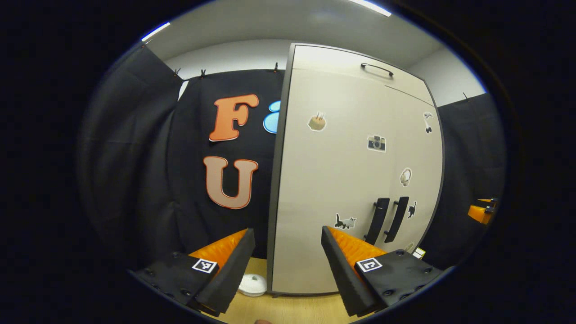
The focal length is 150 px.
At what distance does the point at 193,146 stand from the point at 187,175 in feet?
0.67

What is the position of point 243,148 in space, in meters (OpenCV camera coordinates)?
(-0.239, -0.096, 0.757)

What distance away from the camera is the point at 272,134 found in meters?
0.76

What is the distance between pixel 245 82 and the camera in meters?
0.81

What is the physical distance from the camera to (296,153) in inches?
12.36

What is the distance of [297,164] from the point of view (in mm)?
314

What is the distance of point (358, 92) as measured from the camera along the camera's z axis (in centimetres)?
32.0

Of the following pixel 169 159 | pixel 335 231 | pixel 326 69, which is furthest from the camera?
pixel 169 159

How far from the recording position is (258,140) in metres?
0.76

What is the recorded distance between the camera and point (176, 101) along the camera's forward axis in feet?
2.31

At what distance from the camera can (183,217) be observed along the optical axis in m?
0.70

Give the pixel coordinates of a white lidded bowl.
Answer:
(253,284)

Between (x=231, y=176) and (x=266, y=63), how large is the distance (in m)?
0.98

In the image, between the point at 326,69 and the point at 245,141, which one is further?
the point at 245,141

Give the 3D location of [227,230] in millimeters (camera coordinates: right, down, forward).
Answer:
(-381, 482, 774)

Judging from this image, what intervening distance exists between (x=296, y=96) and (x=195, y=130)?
75.2 centimetres

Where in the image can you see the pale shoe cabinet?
(342, 188)

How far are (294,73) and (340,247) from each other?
1.385 ft

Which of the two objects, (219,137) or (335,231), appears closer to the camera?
(335,231)
